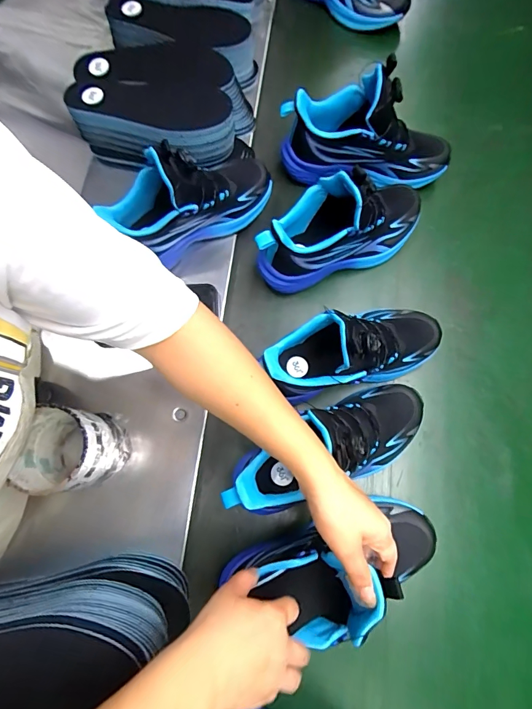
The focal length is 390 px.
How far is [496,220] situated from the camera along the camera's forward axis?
597 mm

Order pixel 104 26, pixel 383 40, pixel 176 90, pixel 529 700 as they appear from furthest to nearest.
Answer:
pixel 104 26
pixel 383 40
pixel 176 90
pixel 529 700

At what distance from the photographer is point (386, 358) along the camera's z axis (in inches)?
17.64

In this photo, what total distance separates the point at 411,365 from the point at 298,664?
1.085ft

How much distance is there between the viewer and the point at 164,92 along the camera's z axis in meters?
0.553

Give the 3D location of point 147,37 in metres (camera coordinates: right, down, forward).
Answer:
(-0.171, -0.459, 0.563)

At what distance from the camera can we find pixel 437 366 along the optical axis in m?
0.528

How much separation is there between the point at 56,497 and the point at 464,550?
0.507 metres

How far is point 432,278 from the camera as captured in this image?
57.6 centimetres

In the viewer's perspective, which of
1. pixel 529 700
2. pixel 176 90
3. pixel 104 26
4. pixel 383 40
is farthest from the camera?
pixel 104 26

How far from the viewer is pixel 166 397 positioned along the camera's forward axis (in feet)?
2.130

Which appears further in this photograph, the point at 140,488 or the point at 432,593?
the point at 140,488

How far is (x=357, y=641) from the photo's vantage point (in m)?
0.330

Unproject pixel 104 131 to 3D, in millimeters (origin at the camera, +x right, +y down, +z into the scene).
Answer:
(-223, -308, 537)

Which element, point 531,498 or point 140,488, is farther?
point 140,488

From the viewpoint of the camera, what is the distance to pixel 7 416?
0.247m

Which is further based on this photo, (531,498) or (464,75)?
(464,75)

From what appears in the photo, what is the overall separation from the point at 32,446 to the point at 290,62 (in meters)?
0.764

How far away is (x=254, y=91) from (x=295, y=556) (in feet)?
2.245

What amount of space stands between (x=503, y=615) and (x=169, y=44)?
87.0cm

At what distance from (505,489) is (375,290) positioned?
31.0cm

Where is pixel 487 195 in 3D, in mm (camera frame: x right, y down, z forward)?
(347, -250, 610)

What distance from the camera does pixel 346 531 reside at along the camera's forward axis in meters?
0.317
